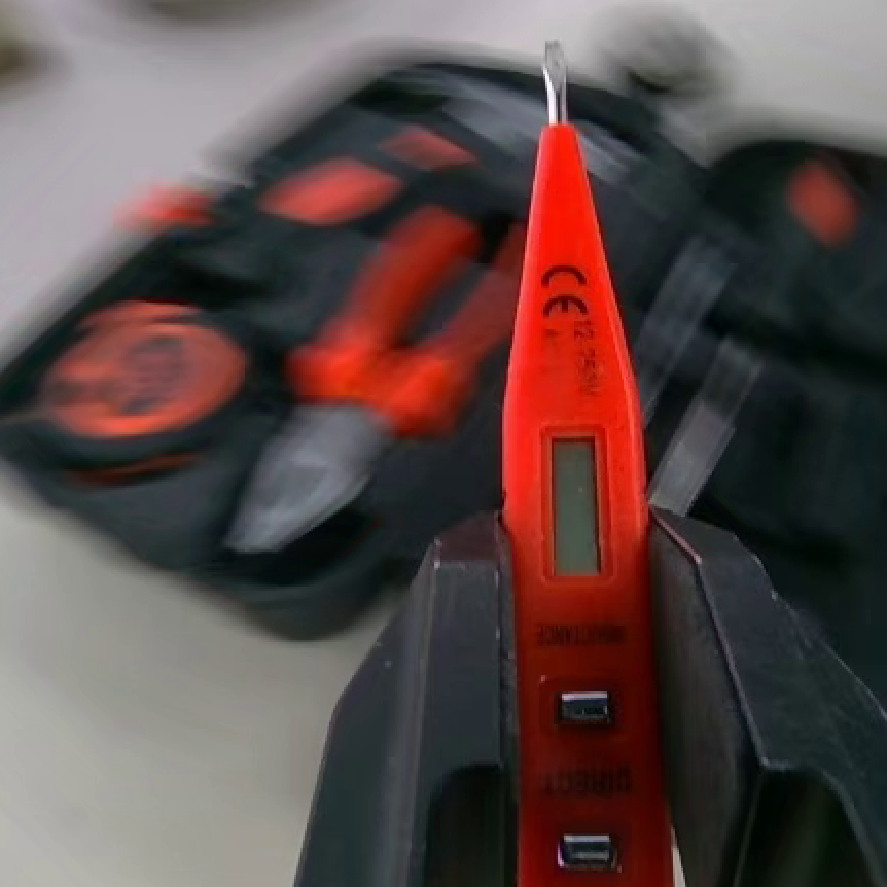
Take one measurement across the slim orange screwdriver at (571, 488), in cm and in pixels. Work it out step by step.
True span ~ 1.6 cm
Endpoints: (505, 491), (645, 485)
Span in the image = sqrt((645 - 505)**2 + (491 - 485)**2) = 140 px
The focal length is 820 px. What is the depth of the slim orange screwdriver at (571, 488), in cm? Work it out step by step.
Depth = focal length * true span / span in the image = 820 * 1.6 / 140 = 9.4 cm
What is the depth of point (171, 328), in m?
0.237
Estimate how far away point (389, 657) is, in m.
0.071
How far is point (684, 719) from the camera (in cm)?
7.3
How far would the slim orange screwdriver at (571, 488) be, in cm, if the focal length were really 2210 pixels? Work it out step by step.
Depth = focal length * true span / span in the image = 2210 * 1.6 / 140 = 25.3 cm
